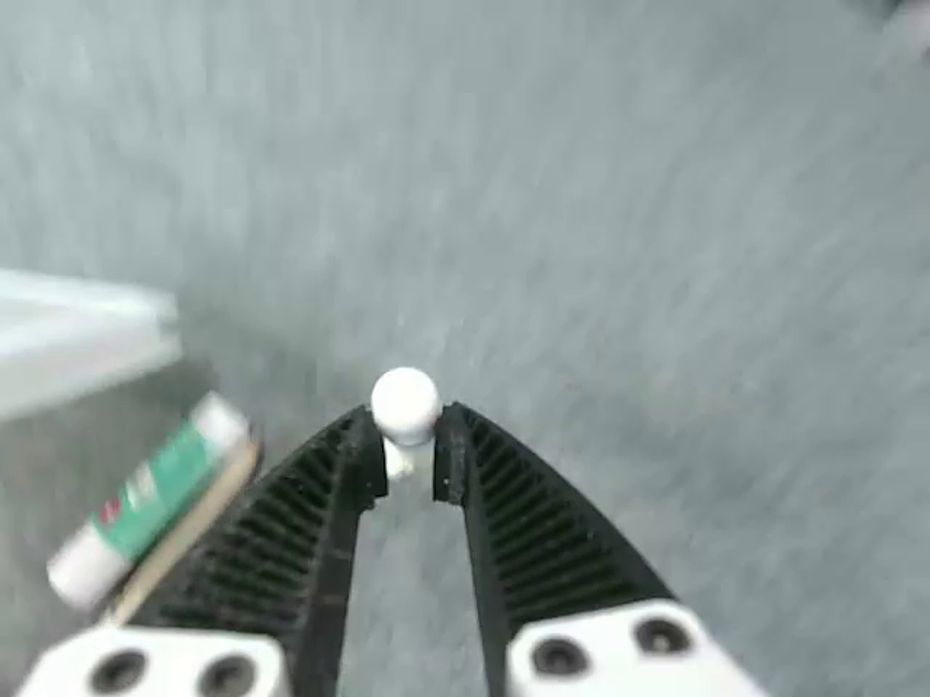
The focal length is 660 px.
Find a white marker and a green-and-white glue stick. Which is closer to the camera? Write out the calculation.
White marker: at (404, 395), depth ≈ 12.9 cm
Green-and-white glue stick: at (114, 537), depth ≈ 22.9 cm
Comparison: 12.9 < 22.9
Closer: white marker
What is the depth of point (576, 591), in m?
0.088
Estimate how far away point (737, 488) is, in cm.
27.9
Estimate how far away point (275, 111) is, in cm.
27.3
